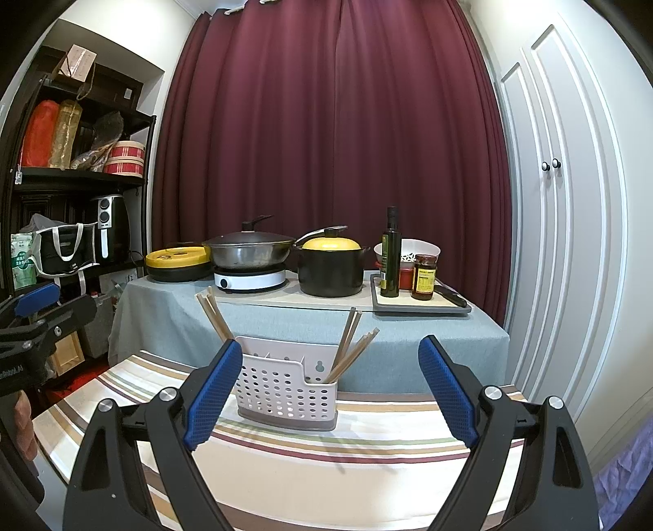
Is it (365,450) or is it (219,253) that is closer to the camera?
(365,450)

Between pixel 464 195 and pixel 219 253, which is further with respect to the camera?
pixel 464 195

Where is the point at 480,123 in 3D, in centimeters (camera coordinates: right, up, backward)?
(62.0, 62.6, -74.7)

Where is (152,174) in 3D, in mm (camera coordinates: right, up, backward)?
(-948, 543, -1011)

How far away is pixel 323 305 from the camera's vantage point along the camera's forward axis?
71.5 cm

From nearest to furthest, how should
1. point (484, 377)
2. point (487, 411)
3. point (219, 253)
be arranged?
1. point (487, 411)
2. point (484, 377)
3. point (219, 253)

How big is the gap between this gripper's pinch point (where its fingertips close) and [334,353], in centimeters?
29.3

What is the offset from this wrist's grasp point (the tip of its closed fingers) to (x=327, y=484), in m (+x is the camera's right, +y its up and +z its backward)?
(-0.005, -0.257, -0.132)

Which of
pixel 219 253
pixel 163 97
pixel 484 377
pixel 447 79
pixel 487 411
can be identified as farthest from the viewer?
pixel 163 97

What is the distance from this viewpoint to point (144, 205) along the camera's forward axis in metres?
0.942

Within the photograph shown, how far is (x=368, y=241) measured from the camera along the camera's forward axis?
108.5 cm

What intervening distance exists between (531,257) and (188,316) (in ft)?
4.196

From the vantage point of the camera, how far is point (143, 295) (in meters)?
0.699

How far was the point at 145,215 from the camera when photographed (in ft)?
3.130

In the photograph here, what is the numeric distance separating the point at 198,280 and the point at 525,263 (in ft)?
4.349

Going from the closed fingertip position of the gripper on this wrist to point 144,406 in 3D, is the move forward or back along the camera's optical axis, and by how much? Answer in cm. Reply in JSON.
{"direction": "back", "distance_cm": 6.7}

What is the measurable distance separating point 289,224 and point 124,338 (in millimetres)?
872

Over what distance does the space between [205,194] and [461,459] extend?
1.415 metres

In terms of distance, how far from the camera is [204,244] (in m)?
0.741

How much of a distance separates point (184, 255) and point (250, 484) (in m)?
0.794

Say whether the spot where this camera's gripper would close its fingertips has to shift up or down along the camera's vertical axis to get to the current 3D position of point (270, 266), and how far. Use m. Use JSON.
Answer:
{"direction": "up", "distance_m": 0.067}

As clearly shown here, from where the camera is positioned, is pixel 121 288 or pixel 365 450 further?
pixel 121 288

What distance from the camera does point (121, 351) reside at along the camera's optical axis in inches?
25.95

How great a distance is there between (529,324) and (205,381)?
1.112m

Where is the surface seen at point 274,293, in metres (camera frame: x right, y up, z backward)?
(-0.179, -0.058, -0.791)

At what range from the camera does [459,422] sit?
2.78 inches

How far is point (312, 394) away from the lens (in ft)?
1.193
